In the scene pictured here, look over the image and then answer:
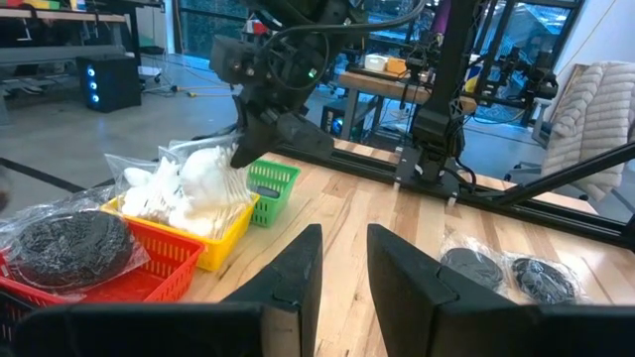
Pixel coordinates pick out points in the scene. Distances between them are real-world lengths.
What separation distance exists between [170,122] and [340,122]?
1.687 meters

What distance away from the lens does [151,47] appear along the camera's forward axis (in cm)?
457.3

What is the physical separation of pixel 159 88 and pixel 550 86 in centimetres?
388.3

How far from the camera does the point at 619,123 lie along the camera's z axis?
2.052m

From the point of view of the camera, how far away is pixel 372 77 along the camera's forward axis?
189.5cm

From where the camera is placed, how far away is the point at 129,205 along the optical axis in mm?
371

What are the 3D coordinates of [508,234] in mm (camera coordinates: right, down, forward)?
(322, 91, 544)

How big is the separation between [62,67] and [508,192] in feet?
14.173

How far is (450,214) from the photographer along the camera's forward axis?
580mm

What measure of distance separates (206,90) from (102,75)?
1.310m

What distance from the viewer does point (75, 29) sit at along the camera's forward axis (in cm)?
314.9

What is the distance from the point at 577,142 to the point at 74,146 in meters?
3.669

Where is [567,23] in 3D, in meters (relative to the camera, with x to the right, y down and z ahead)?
(2.533, -1.618, 3.249)

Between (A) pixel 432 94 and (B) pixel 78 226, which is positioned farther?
(A) pixel 432 94

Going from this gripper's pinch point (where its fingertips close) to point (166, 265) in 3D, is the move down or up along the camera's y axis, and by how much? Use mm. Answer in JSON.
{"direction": "down", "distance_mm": 72}

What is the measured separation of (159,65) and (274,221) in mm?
4994

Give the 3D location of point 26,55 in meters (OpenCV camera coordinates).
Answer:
(-2.557, -1.103, 2.775)

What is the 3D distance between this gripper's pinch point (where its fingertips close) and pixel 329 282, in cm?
29.8

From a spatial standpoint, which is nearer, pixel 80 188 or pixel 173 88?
pixel 80 188

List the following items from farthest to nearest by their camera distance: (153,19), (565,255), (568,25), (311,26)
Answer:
(153,19) → (568,25) → (565,255) → (311,26)

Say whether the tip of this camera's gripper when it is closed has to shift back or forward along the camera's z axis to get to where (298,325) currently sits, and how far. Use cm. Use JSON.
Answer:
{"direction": "back", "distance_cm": 5.8}

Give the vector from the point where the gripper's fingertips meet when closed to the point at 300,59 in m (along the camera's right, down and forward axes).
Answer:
(-0.029, -0.137, 0.200)

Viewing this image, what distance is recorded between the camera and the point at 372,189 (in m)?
0.621

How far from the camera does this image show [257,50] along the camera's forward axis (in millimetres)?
291

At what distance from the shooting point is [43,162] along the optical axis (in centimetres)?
210.1

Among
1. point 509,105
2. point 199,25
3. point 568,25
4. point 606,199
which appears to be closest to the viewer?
point 509,105
